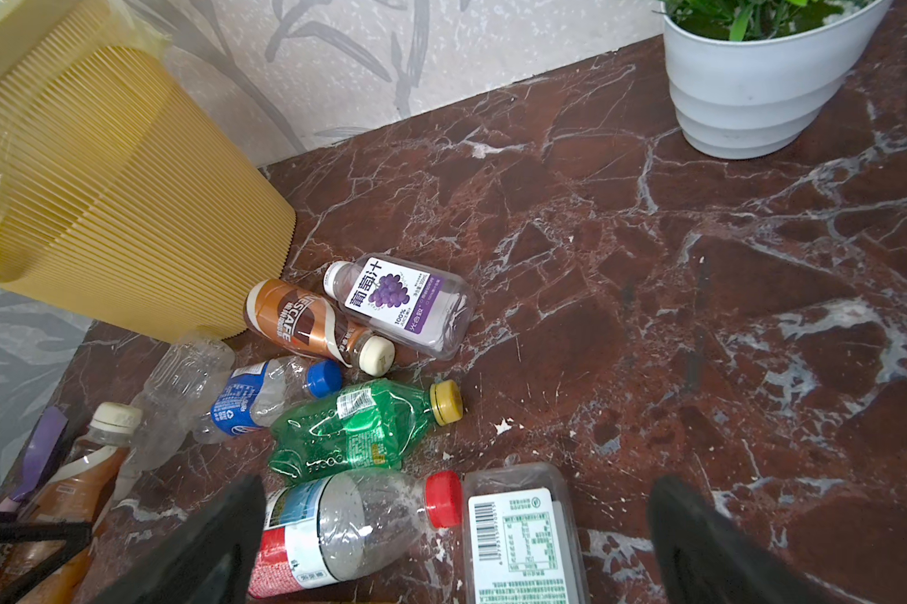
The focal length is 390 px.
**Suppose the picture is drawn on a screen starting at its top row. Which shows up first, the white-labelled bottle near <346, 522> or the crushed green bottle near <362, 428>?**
The crushed green bottle.

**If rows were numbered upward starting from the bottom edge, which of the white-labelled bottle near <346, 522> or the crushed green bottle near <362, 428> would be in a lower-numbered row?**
The white-labelled bottle.

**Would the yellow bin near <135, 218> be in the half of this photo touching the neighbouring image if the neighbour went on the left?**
Yes.

